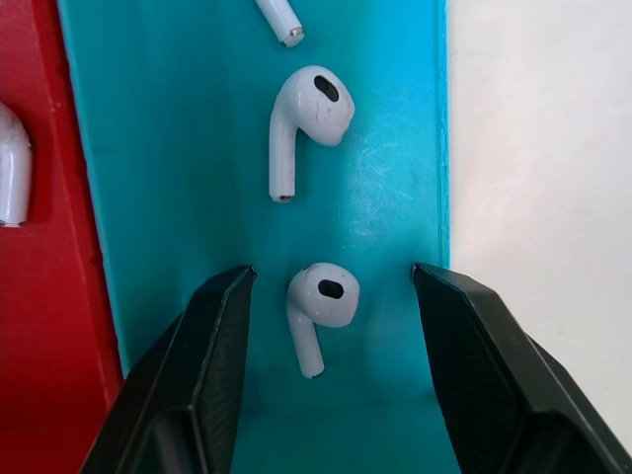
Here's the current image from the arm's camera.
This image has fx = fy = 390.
- range to the spot at pixel x=481, y=236: 11.4 cm
- distance between the spot at pixel x=272, y=346 and the spot at pixel x=232, y=109: 6.3 cm
- direct distance the earbud at x=322, y=301–the spot at pixel x=324, y=45: 6.3 cm
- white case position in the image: no white case in view
